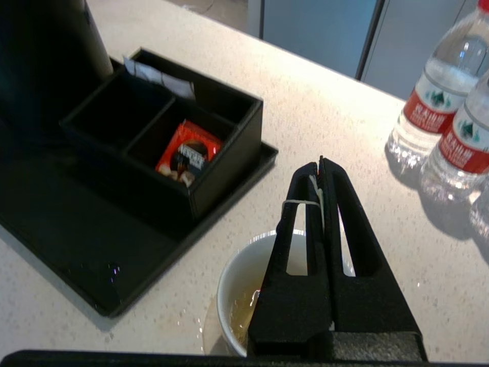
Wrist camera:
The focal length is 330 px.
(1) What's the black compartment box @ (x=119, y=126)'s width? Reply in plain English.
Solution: Best guess: 0.181 m.
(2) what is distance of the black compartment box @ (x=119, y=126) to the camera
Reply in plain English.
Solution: Roughly 0.385 m from the viewpoint.
